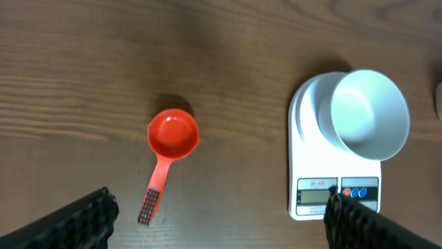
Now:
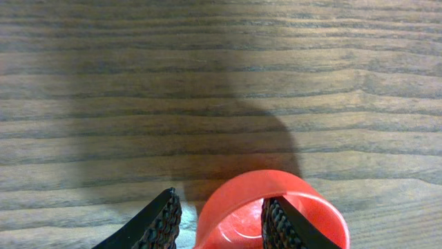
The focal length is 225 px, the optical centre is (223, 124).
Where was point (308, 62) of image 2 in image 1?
[199, 84]
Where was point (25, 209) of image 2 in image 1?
[93, 118]
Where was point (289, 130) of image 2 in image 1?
[191, 106]
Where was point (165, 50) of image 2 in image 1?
[150, 74]
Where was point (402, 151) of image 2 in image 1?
[237, 121]
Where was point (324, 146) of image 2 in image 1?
[204, 114]
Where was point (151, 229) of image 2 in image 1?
on the gripper
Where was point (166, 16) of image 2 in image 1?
[152, 65]
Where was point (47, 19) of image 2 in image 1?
[116, 62]
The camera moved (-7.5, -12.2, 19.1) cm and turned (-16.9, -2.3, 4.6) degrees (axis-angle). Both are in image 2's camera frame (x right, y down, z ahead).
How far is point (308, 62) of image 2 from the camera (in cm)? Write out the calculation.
Same point in image 1: (199, 84)
Lens distortion: small
Without the rotation = (199, 84) rotated by (16.9, 2.3, -4.6) degrees = (200, 12)
Shift in x = 200 - 308 = -108 px
Pixels from centre = 200 - 223 = -23 px
Depth = (focal length * move right - pixels from centre * move ahead) / shift = (225 * (-7.5) - (-23) * 19.1) / (-108) = (-1687.5 - (-439.3)) / (-108) = -1248.2 / (-108) = 11.6 cm
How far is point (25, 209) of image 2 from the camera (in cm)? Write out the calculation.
Same point in image 1: (93, 118)
Lens distortion: small
Without the rotation = (93, 118) rotated by (16.9, 2.3, -4.6) degrees = (96, 61)
Shift in y = 61 - 209 = -148 px
Pixels from centre = 61 - 124 = -63 px
Depth = (focal length * move down - pixels from centre * move ahead) / shift = (225 * (-12.2) - (-63) * 19.1) / (-148) = (-2745 - (-1203.3)) / (-148) = -1541.7 / (-148) = 10.4 cm
